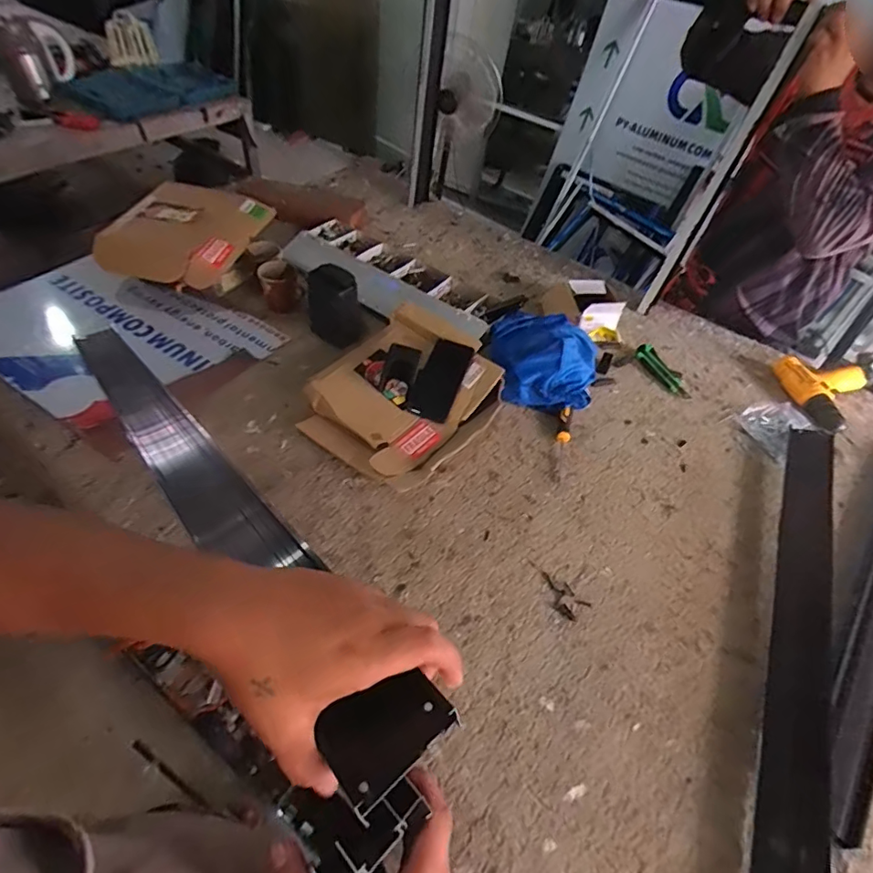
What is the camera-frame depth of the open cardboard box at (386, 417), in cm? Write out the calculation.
Opposite edges: (335, 457), (477, 342)
Actual size parallel to the image plane ≈ 33.1 cm
Size in the image = √((477 − 335)² + (457 − 342)²) = 183 px
Focal length ≈ 510 px
Depth = focal length × actual size ÷ size in the image = 510 × 33.1 ÷ 183 = 92.2 cm
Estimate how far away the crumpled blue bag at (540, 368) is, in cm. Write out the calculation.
Opposite edges: (484, 353), (597, 353)
Actual size parallel to the image plane ≈ 22.6 cm
Size in the image = 597 − 484 = 113 px
Depth = focal length × actual size ÷ size in the image = 510 × 22.6 ÷ 113 = 102.0 cm
